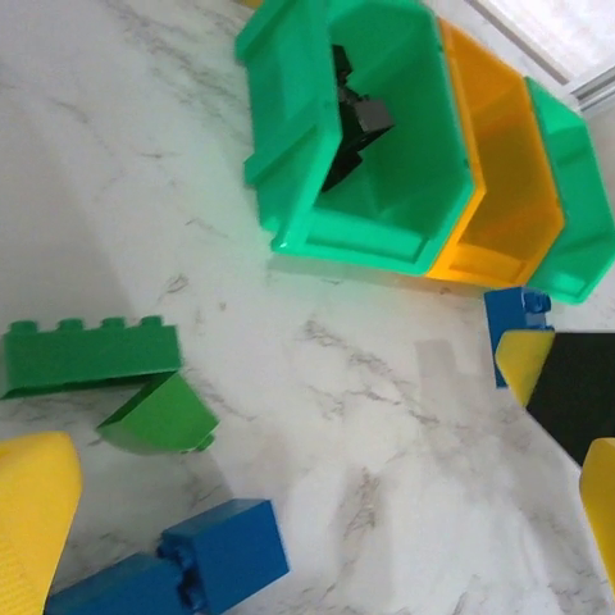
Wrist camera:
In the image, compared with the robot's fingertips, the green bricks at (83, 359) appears higher.
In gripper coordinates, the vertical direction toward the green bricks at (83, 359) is down.
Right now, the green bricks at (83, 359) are 5.0 inches from the gripper tips.
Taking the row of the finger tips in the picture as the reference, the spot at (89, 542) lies below it.
